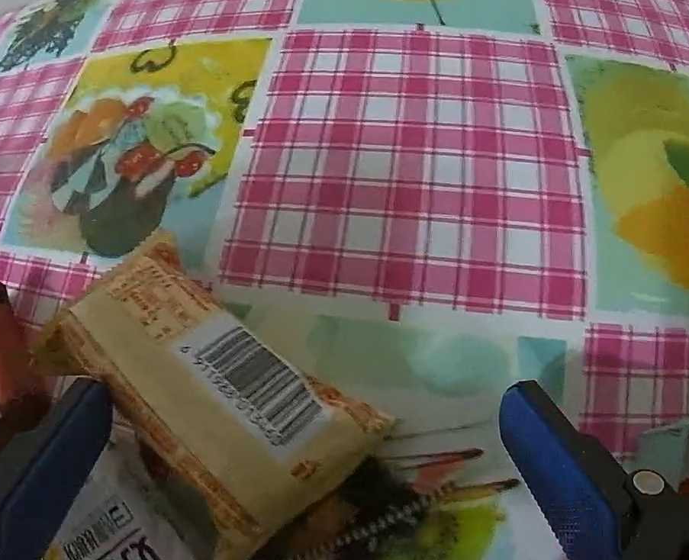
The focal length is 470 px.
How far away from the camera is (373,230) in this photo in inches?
5.98

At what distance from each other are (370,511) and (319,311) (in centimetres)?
6.3

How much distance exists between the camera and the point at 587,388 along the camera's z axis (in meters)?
0.126

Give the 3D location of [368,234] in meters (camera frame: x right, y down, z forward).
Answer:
(0.008, -0.015, 0.152)

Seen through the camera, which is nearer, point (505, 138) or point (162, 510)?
point (162, 510)

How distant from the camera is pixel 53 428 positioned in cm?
8.0

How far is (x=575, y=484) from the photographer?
0.249ft

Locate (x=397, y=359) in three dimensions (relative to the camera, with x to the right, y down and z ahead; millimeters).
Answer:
(16, 24, 138)

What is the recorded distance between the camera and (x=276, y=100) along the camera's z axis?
7.00 inches

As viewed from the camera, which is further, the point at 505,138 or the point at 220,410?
the point at 505,138

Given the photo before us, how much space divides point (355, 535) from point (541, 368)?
0.236 feet

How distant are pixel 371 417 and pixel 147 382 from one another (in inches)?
2.25

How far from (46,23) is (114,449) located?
292 millimetres

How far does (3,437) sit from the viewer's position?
0.123m

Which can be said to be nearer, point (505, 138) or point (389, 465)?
point (389, 465)

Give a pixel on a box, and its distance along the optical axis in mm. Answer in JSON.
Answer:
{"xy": [667, 435], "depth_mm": 97}

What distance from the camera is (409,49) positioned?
0.178m

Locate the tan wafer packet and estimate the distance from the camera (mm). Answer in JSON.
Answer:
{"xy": [217, 393], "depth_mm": 104}

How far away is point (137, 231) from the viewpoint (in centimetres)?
16.6
